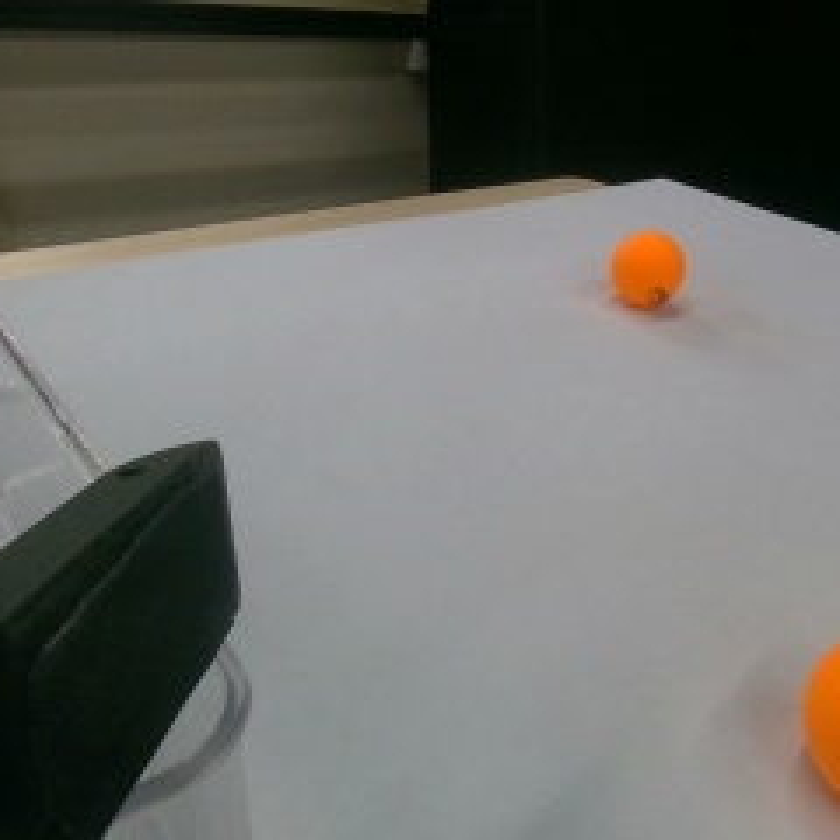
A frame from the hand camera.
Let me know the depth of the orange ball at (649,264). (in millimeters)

397mm

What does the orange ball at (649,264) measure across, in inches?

1.4in

